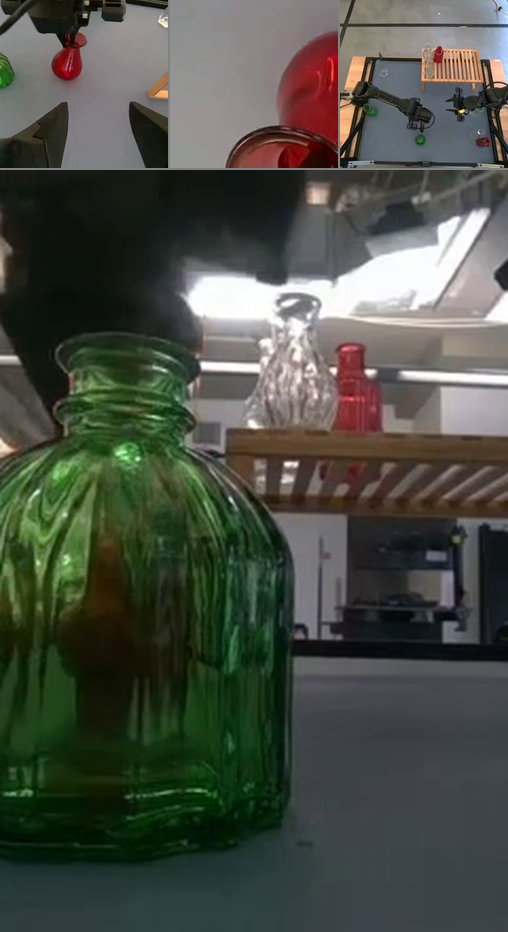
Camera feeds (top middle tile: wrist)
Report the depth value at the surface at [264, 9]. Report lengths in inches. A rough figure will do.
Its depth is about 7in.

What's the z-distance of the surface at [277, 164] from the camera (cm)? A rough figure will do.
The camera is 11cm from the surface at [277, 164].

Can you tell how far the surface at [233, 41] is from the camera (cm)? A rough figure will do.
19cm from the camera.

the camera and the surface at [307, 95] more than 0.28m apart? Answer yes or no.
no

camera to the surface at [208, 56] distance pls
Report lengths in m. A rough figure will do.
Depth: 0.20m.

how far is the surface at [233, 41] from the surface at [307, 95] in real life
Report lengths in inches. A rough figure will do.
That's roughly 3in.

